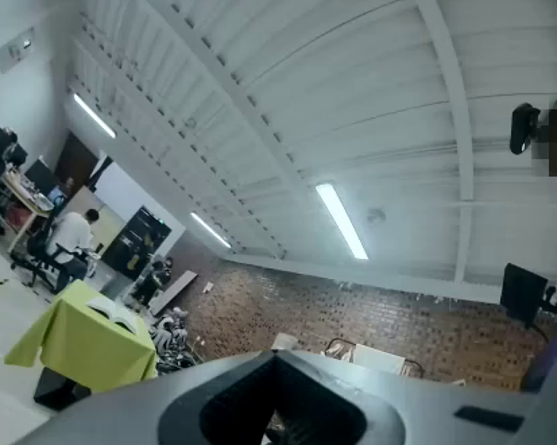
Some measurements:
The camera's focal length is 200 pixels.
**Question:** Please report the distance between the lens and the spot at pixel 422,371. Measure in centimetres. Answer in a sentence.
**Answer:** From the viewpoint of this photo, the spot at pixel 422,371 is 159.5cm away.

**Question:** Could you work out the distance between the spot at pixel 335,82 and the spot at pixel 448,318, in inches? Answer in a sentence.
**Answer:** Taking depth into account, the spot at pixel 335,82 and the spot at pixel 448,318 are 108.0in apart.

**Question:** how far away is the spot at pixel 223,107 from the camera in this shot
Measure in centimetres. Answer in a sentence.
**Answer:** The spot at pixel 223,107 appears at a camera distance of 222.6cm.

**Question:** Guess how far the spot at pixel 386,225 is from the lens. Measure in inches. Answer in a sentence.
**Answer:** The camera sees the spot at pixel 386,225 at a depth of 94.5in.

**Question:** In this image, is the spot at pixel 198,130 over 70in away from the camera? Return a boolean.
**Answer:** true

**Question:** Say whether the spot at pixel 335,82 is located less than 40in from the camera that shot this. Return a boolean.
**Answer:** false

